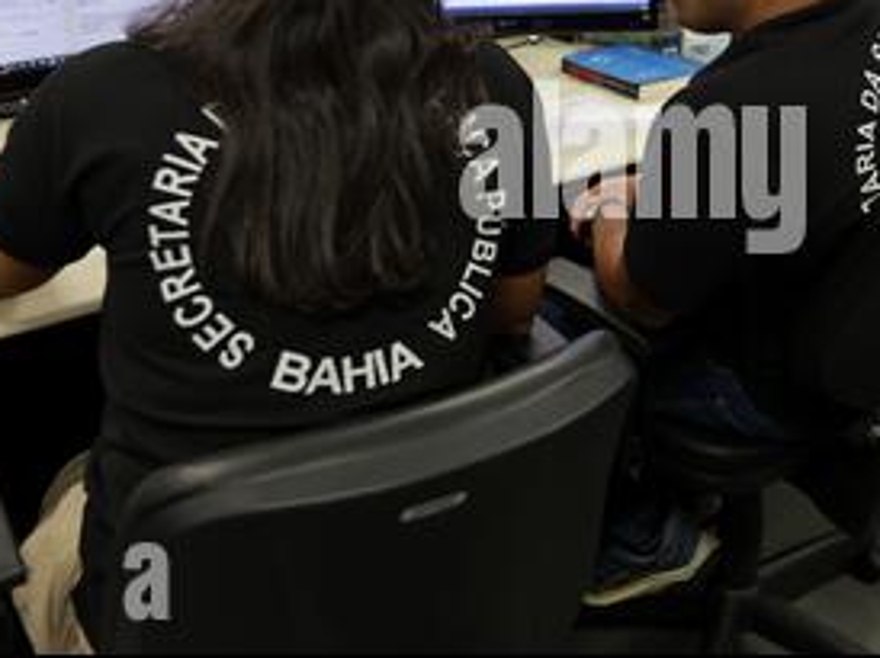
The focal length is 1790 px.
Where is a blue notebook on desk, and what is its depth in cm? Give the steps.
Pixel: (627, 69)
Edges: (563, 65), (695, 72)
Span in the image = sqrt((695 - 563)^2 + (72 - 65)^2) = 132 px
True span: about 19.7 cm
Distance from the camera = focal length * true span / span in the image = 1790 * 19.7 / 132 = 267.1 cm
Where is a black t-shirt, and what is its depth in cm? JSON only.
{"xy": [194, 312], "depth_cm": 163.4}
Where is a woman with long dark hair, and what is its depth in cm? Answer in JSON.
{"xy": [264, 187], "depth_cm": 160.9}
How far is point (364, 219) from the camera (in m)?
1.640
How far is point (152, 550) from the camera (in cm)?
139.6
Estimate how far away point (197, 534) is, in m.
1.381
